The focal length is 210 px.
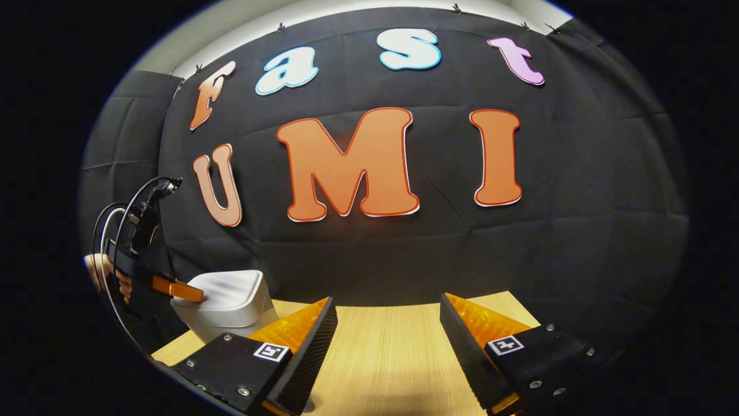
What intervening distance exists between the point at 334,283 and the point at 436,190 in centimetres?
46.8

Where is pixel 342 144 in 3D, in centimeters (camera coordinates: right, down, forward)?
(-7.2, -19.2, 52.5)

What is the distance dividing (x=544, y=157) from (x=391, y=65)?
559mm

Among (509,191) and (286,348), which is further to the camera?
(509,191)

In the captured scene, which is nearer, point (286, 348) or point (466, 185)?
point (286, 348)

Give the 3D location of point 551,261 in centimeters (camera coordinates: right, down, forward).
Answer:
(67.7, 22.9, 52.6)

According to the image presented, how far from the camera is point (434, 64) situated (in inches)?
17.21

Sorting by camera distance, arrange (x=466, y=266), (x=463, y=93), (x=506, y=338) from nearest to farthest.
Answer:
(x=506, y=338), (x=463, y=93), (x=466, y=266)

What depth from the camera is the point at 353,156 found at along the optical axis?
1.726ft

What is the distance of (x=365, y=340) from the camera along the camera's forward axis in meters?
0.508

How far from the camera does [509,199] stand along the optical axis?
501 mm

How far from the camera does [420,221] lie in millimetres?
554

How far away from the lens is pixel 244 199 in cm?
60.9

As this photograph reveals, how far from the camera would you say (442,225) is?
1.800ft

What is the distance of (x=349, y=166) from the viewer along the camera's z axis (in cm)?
53.4

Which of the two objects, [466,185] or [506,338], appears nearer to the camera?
[506,338]

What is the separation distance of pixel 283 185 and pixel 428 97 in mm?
503

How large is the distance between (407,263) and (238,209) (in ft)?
1.925

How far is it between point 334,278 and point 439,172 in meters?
0.493

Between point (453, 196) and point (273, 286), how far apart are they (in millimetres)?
732

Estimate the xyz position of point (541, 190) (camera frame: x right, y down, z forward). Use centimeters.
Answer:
(53.1, -6.3, 48.0)

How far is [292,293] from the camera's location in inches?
27.13

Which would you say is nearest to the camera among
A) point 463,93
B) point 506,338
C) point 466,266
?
point 506,338
